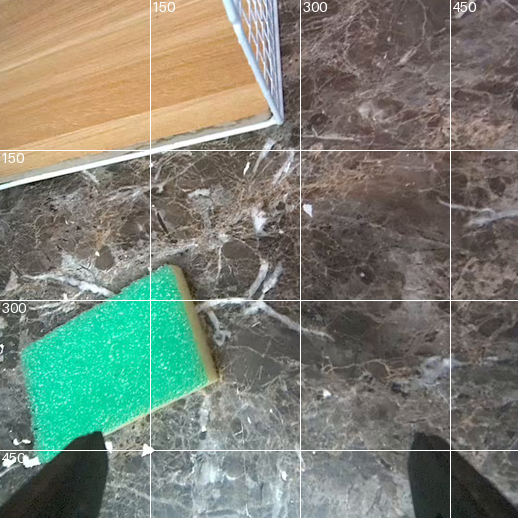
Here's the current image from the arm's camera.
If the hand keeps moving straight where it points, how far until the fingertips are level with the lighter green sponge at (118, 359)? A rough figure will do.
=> 10 cm
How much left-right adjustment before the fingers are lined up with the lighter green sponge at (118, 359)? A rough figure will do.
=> left: 8 cm
